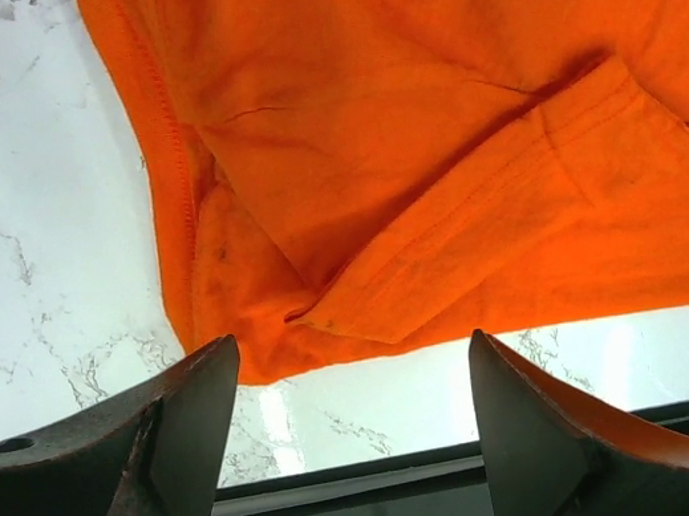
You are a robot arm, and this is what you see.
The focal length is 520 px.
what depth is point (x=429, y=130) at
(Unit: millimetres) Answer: About 202 millimetres.
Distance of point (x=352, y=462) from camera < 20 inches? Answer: yes
